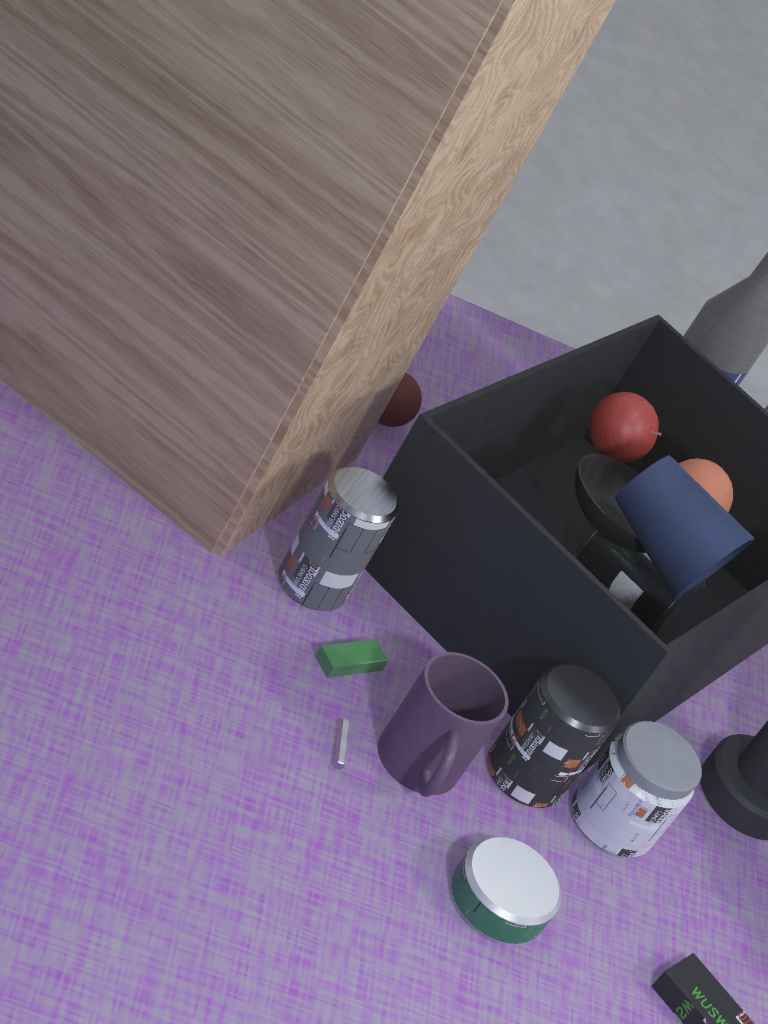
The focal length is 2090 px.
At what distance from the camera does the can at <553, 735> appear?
~5.6 ft

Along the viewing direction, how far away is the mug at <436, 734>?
~5.5 ft

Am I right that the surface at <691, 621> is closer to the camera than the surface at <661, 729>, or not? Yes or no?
no

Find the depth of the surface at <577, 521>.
~6.9 ft

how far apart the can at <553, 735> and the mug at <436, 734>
~0.3 ft

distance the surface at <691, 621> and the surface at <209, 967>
~2.4 ft

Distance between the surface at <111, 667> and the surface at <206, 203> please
~1.3 ft

